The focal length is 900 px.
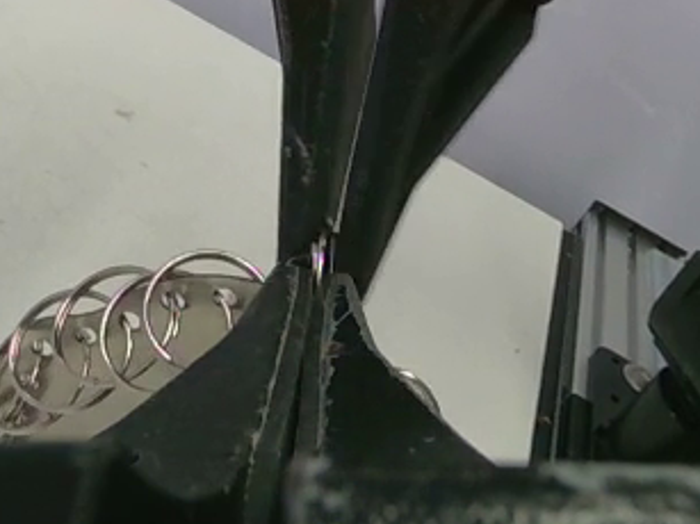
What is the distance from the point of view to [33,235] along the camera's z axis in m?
0.469

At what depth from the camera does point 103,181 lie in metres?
0.525

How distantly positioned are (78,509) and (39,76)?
1.925 ft

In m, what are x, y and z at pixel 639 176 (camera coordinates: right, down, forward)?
(0.247, -0.074, 0.763)

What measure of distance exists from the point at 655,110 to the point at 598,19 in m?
0.091

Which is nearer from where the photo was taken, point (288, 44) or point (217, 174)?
point (288, 44)

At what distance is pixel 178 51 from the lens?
676 mm

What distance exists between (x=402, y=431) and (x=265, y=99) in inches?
24.32

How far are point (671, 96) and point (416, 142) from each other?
635mm

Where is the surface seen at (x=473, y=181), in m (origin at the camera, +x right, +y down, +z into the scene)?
(0.100, -0.067, 0.730)

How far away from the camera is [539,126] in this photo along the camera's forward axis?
763 millimetres

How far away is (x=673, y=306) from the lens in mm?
476

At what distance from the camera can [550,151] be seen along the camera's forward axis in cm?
77.3

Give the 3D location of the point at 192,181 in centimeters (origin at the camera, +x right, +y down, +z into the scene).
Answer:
(-9.9, -5.2, 56.4)

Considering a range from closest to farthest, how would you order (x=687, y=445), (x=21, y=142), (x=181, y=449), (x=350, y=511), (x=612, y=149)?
(x=350, y=511) → (x=181, y=449) → (x=687, y=445) → (x=21, y=142) → (x=612, y=149)

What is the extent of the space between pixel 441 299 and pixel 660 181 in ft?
0.928

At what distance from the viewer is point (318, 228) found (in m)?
0.150

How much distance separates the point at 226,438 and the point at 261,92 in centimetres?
62.6

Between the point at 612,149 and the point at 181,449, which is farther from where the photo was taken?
the point at 612,149

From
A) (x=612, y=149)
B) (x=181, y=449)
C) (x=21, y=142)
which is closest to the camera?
(x=181, y=449)

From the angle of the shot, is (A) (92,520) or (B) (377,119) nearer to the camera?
(A) (92,520)

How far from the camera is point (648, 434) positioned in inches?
19.73

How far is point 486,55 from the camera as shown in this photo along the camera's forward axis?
0.576 ft
